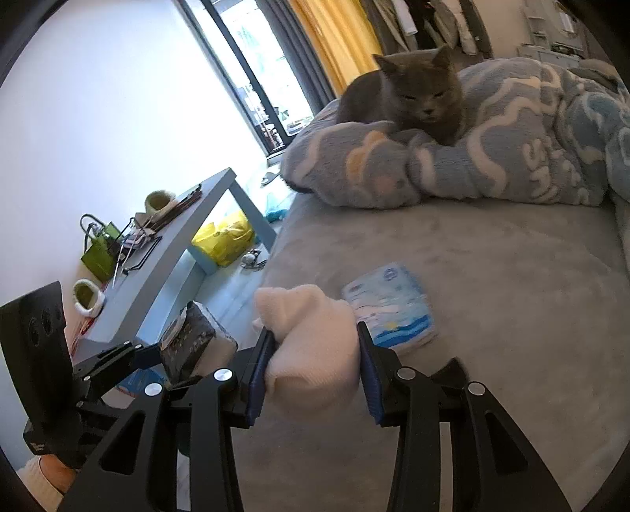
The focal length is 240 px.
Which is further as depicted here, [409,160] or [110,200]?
[110,200]

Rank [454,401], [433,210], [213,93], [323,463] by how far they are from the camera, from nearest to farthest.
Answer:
[454,401], [323,463], [433,210], [213,93]

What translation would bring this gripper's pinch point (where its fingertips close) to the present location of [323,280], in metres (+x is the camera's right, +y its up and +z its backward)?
(0.007, 0.022, -0.110)

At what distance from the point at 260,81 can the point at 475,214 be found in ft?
7.61

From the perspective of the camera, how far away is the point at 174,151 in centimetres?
115.6

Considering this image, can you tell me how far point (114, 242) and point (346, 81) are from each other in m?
1.75

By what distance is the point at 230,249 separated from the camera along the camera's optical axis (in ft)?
3.97

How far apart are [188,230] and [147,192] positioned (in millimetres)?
700

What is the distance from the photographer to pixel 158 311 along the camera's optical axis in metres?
0.97

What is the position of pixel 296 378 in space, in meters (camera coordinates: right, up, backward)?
(-0.007, -0.042, -0.083)

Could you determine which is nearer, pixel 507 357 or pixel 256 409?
pixel 256 409

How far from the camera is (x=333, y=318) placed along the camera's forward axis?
0.323 feet

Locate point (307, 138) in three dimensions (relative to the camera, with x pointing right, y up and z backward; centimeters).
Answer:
(-0.9, 16.0, -27.3)

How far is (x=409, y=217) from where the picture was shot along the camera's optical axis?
0.27 metres

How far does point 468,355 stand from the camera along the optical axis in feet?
0.44

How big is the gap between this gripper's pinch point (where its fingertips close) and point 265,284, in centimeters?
16.3

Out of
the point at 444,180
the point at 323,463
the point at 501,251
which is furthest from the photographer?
the point at 444,180

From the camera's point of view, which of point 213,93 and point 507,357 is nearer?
point 507,357

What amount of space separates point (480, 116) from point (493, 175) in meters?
0.10

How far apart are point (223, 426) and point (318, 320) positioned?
2.17 inches

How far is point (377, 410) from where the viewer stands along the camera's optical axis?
6.6cm

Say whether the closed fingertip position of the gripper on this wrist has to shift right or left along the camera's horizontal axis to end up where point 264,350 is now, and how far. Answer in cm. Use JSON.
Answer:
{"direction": "left", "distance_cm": 2.1}

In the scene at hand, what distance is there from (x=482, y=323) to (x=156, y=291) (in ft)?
1.92

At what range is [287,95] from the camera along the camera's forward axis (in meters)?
1.84

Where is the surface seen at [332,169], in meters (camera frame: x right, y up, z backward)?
(0.019, 0.107, -0.253)

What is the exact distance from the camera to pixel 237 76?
1665mm

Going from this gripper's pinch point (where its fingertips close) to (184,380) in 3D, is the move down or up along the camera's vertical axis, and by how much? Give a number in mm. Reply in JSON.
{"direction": "down", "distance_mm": 36}
